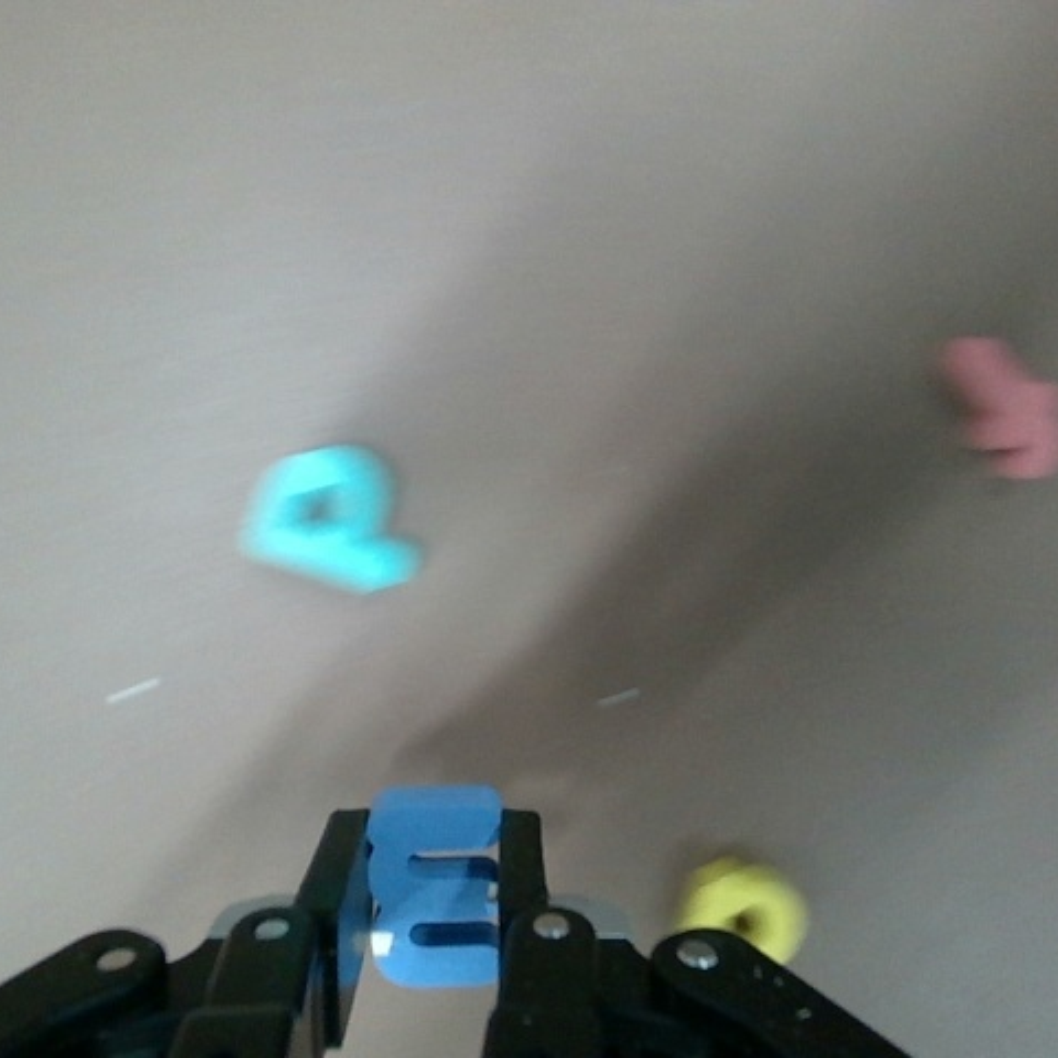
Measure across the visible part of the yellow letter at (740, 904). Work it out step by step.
Physical span ≈ 3.1 cm
Opposite edges: (685, 887), (807, 925)
Span in the image = √((807 − 685)² + (925 − 887)²) = 128 px
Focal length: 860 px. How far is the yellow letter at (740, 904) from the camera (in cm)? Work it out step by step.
Depth = focal length × physical span / span in the image = 860 × 3.1 / 128 = 20.8 cm
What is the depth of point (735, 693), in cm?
19.5
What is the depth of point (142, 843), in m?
0.199
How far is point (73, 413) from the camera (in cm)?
18.4
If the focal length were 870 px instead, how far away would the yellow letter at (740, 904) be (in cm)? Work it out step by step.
Depth = focal length × physical span / span in the image = 870 × 3.1 / 128 = 21.1 cm
